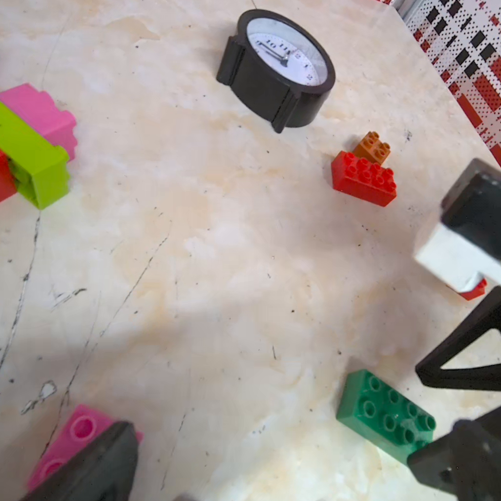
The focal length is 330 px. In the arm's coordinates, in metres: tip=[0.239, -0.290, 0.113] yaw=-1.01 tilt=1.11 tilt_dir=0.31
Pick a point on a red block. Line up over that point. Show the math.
Red block: pixel (363, 181)
Where the gripper would land: (200, 457)
Offset right in the image ≈ 0.118 m
Offset up in the image ≈ 0.214 m
Image right, in the arm's axes = (cos(yaw), sin(yaw)) = (cos(-1.01), sin(-1.01)) = (0.532, -0.847)
Image up, in the arm's axes = (-sin(yaw), cos(yaw)) = (0.847, 0.532)
Move = offset right * image right + offset up * image up = 0.118 * (0.532, -0.847) + 0.214 * (0.847, 0.532) = (0.244, 0.014) m
Target = tip + move = (0.239, -0.290) + (0.244, 0.014) = (0.483, -0.276) m
Distance to move = sqrt(0.244^2 + 0.014^2) = 0.244 m
Lined up to begin with (within 0.02 m)? 0.244 >= 0.02, so no
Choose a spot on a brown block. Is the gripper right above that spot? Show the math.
Brown block: pixel (373, 148)
Where the gripper would land: (200, 457)
Offset right in the image ≈ 0.137 m
Offset up in the image ≈ 0.265 m
Image right, in the arm's axes = (cos(yaw), sin(yaw)) = (cos(-1.01), sin(-1.01)) = (0.532, -0.847)
Image up, in the arm's axes = (-sin(yaw), cos(yaw)) = (0.847, 0.532)
Move = offset right * image right + offset up * image up = 0.137 * (0.532, -0.847) + 0.265 * (0.847, 0.532) = (0.297, 0.025) m
Target = tip + move = (0.239, -0.290) + (0.297, 0.025) = (0.536, -0.265) m
Distance to move = sqrt(0.297^2 + 0.025^2) = 0.298 m
Lined up (within 0.02 m)? 0.298 >= 0.02, so no
